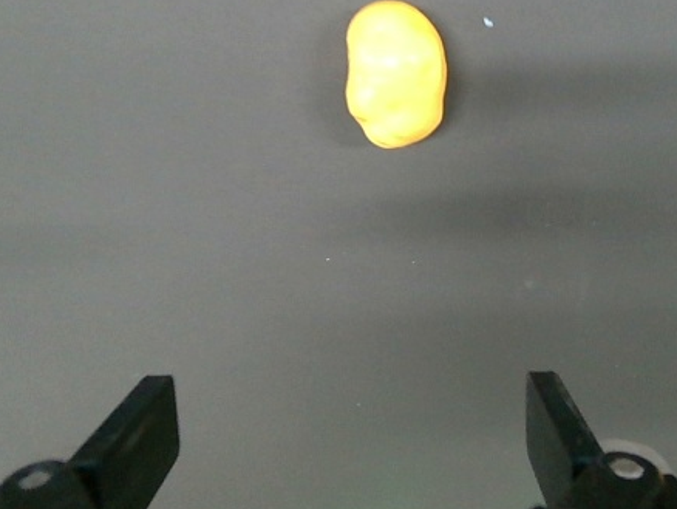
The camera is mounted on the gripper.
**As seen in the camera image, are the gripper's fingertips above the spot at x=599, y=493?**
yes

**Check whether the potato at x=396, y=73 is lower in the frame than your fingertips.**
no

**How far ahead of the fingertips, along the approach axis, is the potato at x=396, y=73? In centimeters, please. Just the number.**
21.2

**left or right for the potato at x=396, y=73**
right

